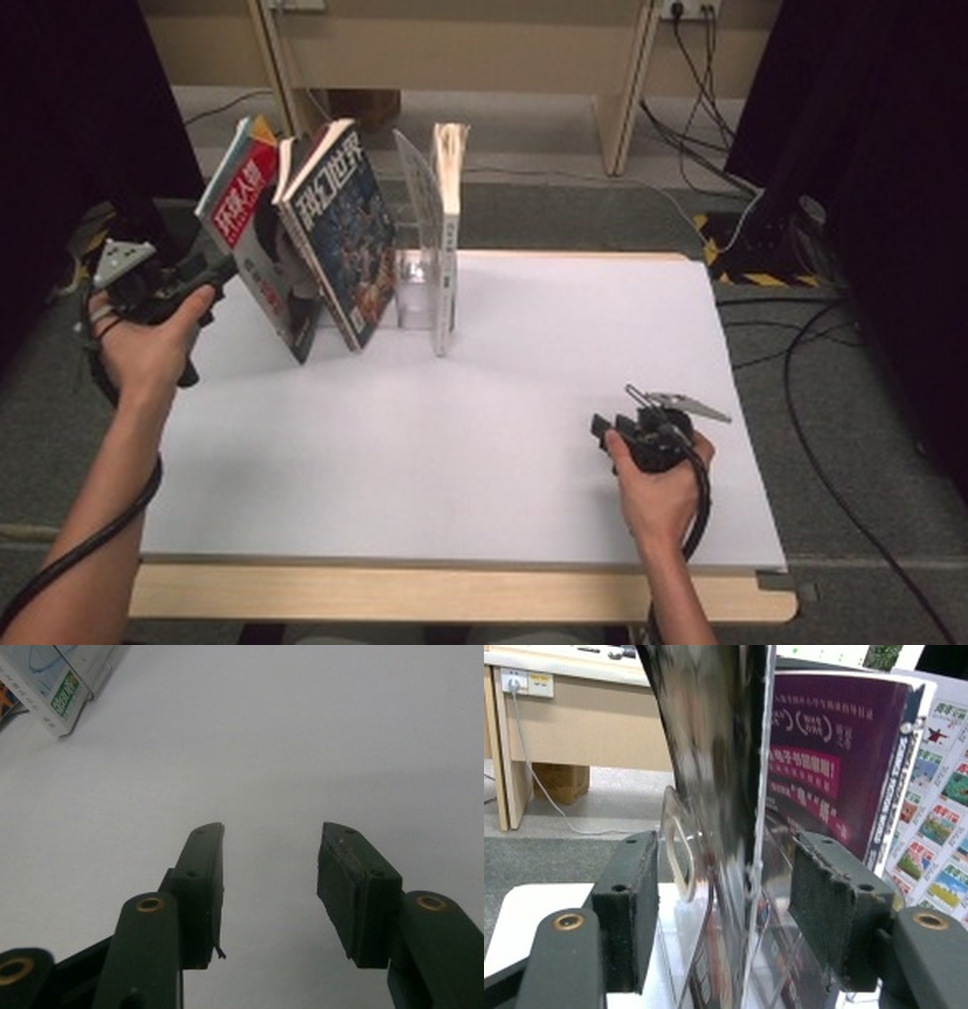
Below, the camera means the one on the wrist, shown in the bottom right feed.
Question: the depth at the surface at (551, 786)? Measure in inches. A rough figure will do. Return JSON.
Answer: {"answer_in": 68}

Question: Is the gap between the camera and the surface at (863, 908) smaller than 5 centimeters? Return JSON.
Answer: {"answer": false}

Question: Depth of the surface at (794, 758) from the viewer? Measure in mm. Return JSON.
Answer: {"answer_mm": 220}

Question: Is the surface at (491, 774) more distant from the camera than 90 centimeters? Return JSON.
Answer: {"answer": true}

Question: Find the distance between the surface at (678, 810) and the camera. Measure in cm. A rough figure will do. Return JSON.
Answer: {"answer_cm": 27}

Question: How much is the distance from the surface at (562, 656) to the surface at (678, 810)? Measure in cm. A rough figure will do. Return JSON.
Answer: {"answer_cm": 126}

